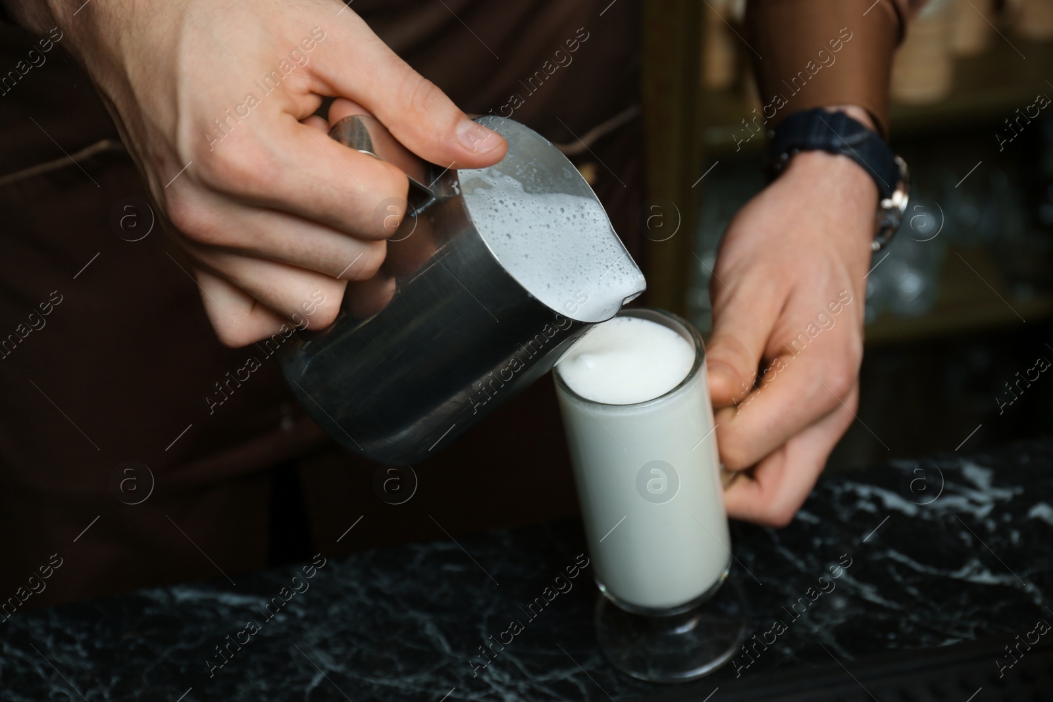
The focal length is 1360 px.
The scene depth at the stainless steel milk pitcher @ (440, 312) is 42.7cm.
For the wristwatch @ (852, 147) versus the tall glass @ (657, 522), closer to the camera is the tall glass.
The direct distance between the tall glass @ (657, 522) and the wristwatch @ (852, 147) works out to 20.8cm.
In the comparison between pixel (605, 497) and pixel (32, 180), the closer to the camera is pixel (605, 497).
A straight line from the stainless steel milk pitcher @ (440, 312) to pixel (32, 180) would be 26.2cm long.
Seen from the camera, pixel (989, 529) lies at a depth of 55.4cm.
Seen from the camera, pixel (760, 229) lies at a depth of 60.0cm.
